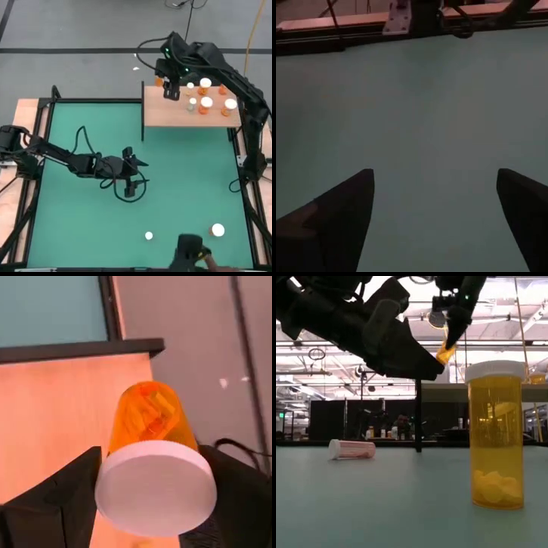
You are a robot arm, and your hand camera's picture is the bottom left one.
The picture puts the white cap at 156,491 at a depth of 8.5 centimetres.
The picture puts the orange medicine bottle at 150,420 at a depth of 10.6 centimetres.
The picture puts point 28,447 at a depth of 20.8 centimetres.
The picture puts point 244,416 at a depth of 157.2 centimetres.
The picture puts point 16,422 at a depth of 20.6 centimetres.
